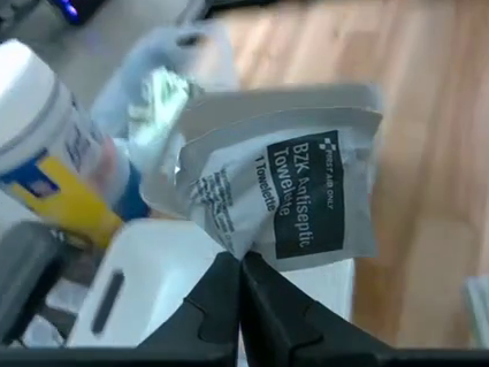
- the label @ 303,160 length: 32 millimetres
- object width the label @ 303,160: 21 millimetres
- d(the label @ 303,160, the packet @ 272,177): 9 millimetres
